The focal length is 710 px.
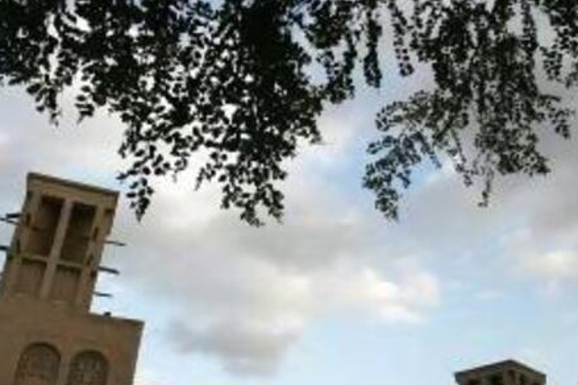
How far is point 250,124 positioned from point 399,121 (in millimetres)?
2313

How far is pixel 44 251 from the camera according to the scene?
2721cm

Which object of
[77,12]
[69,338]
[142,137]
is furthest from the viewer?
[69,338]

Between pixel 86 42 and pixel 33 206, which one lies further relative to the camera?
pixel 33 206

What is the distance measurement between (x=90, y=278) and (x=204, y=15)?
2192cm

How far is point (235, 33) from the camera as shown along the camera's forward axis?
23.2 feet

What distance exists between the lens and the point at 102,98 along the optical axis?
6.91 metres

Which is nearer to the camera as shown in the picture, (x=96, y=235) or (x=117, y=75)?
(x=117, y=75)

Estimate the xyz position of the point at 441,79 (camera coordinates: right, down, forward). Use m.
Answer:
(1.74, -1.29, 8.09)

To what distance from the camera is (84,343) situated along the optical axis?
25403 mm

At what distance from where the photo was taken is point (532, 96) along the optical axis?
27.6 ft

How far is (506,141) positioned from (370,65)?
7.24ft

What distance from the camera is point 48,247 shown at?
89.7 feet

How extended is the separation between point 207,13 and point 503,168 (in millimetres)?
4210

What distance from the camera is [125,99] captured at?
7092 millimetres

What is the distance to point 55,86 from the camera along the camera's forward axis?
6.82 meters

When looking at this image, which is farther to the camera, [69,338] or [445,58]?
[69,338]

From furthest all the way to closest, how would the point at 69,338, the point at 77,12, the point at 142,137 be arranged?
the point at 69,338 > the point at 142,137 > the point at 77,12

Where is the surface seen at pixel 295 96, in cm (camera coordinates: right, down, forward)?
(7, -102, 750)

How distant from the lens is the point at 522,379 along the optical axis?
46.4 metres

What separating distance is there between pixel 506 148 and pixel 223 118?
3.60 metres

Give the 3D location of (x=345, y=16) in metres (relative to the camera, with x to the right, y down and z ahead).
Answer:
(0.61, -1.91, 7.63)

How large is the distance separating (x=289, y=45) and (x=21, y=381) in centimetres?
2060
